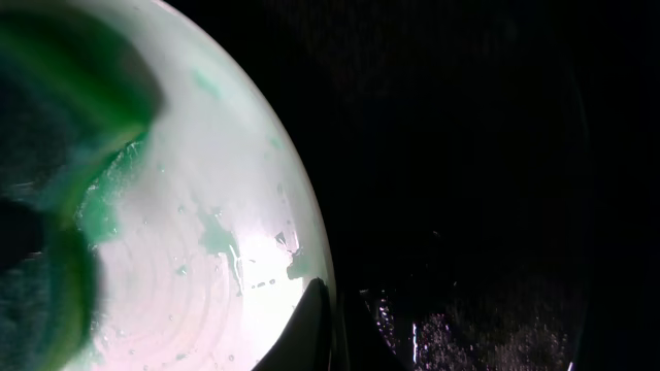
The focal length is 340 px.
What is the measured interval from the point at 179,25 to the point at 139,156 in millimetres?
44

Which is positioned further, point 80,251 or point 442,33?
point 80,251

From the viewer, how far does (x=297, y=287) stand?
10.1 cm

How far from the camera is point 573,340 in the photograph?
0.09 meters

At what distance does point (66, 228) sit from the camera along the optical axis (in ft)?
0.40

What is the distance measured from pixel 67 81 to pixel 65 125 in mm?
14

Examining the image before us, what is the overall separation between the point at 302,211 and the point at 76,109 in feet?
0.27

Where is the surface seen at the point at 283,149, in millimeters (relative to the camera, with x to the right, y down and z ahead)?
(-13, -10, 97)

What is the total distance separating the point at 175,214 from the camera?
0.359 feet

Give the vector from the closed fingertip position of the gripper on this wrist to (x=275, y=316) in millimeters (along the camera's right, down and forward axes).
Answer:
(-16, 7, 10)

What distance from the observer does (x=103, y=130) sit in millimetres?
110

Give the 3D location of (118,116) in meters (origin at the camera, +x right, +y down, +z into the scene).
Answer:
(-0.068, -0.022, 0.109)

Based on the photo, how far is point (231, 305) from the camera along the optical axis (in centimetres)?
10.9

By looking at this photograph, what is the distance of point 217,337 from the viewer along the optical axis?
11.1 cm

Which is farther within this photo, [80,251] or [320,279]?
[80,251]

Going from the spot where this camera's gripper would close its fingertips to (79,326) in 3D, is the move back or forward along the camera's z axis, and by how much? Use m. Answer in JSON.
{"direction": "forward", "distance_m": 0.028}

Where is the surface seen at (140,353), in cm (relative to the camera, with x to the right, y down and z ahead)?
(-6.7, 6.1, 12.0)

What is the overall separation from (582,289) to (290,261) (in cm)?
8.1

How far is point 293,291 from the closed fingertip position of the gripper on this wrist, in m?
0.01

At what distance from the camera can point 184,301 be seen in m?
0.11

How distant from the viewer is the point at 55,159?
114 millimetres

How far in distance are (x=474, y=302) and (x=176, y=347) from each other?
0.10m

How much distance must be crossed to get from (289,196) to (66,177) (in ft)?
0.27

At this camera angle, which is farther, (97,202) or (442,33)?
(97,202)

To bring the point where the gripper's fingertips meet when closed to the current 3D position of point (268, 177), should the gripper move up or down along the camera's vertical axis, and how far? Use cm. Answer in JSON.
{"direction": "up", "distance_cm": 3.7}
